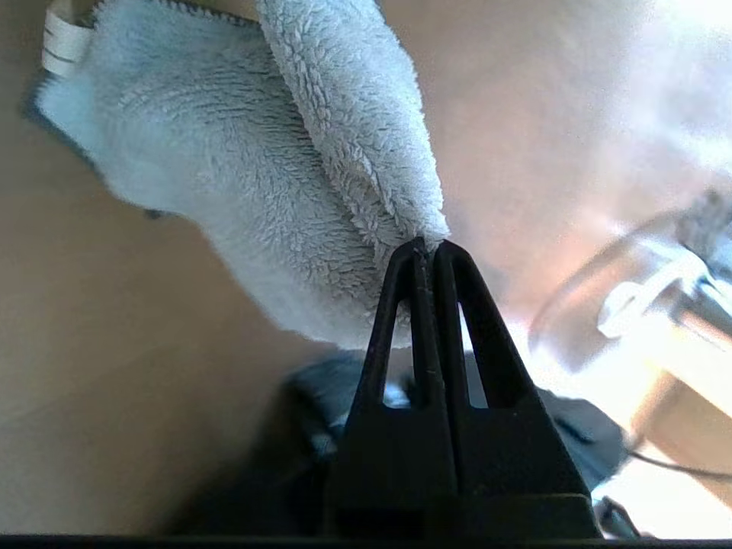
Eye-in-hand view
From where this photo was taken, how far away is point (563, 345) (millimetres)? Return JSON.
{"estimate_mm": 925}
Of the two, point (563, 90) and point (692, 195), which one is farther back? Return JSON.
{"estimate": "point (692, 195)"}
What's the depth to point (505, 256) (millimetres)? Return JSON.
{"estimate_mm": 594}
Estimate depth: point (518, 41). Answer in millimetres. Return JSON.
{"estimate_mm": 403}
Point (65, 418) or point (713, 110), farther from camera? Return JSON.
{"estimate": "point (713, 110)"}
From point (692, 195), how far is point (518, 41) (millimetres)? Return JSON.
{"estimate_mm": 696}
what's the real distance point (563, 90) to point (505, 256)
Answer in millimetres. Return JSON.
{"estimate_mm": 198}
How far is point (65, 418) from point (713, 110) (millimetres)? Return JSON.
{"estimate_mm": 909}
